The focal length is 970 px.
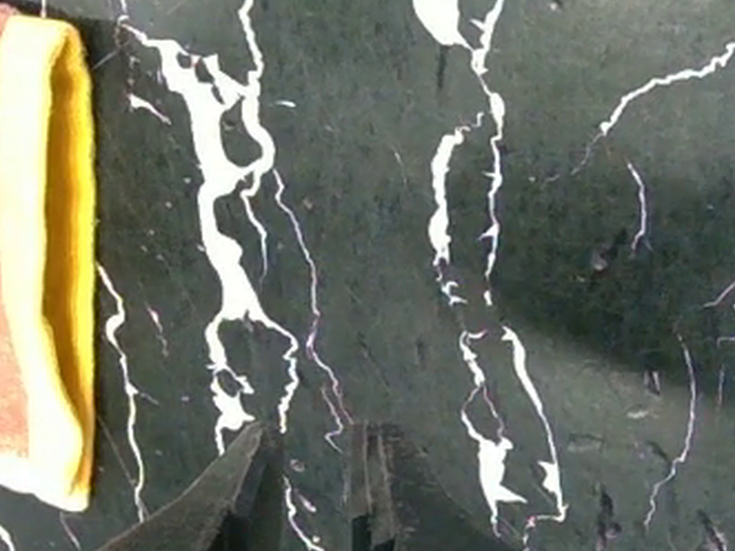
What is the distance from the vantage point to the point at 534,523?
8.07 inches

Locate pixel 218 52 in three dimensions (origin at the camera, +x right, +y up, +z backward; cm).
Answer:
(-3.1, 4.6, -20.4)

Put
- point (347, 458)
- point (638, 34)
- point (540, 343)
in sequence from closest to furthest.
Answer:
point (638, 34) < point (540, 343) < point (347, 458)

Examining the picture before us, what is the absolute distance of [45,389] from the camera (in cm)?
24.1

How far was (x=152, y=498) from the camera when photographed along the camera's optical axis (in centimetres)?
24.8

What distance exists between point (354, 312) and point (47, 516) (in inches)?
4.74

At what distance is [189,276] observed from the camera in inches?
8.80

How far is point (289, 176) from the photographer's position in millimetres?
205

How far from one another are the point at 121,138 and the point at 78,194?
17 mm

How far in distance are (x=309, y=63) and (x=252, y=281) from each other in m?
0.050

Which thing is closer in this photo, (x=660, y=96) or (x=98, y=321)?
(x=660, y=96)

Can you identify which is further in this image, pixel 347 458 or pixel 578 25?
pixel 347 458

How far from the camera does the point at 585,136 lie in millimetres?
179

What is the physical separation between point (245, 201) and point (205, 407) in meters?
0.054

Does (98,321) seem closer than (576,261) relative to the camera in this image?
No

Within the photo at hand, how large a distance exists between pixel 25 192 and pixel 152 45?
4.4 cm

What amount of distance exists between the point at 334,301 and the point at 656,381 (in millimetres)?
69

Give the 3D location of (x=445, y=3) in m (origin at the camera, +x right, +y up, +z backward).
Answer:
(0.014, 0.050, -0.182)

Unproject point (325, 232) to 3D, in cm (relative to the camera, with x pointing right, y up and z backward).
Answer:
(-0.9, 0.9, -20.6)

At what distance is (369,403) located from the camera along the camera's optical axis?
0.213 metres

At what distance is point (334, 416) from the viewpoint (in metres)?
0.218

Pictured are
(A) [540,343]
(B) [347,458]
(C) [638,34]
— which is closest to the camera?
(C) [638,34]

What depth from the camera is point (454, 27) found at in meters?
0.183
